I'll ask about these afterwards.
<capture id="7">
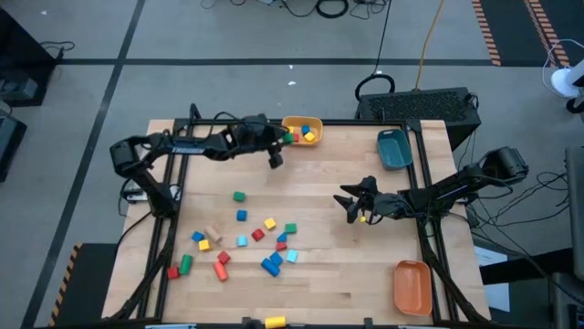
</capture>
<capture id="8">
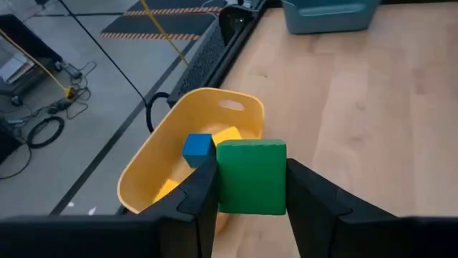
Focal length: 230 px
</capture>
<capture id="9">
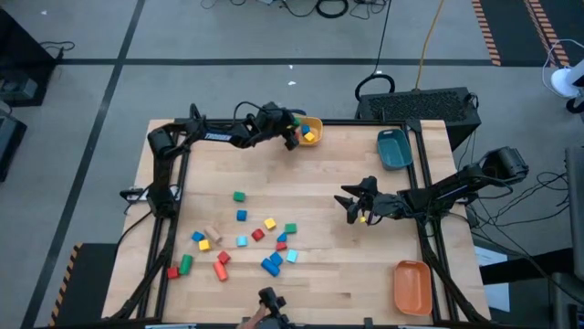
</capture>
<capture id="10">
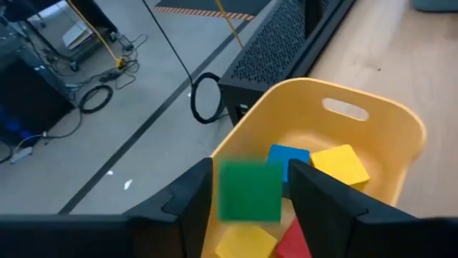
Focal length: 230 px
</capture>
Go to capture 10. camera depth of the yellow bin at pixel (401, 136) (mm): 145
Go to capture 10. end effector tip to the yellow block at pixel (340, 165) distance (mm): 78
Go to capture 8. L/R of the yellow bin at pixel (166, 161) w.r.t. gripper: left
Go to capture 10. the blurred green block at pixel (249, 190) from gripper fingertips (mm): 15
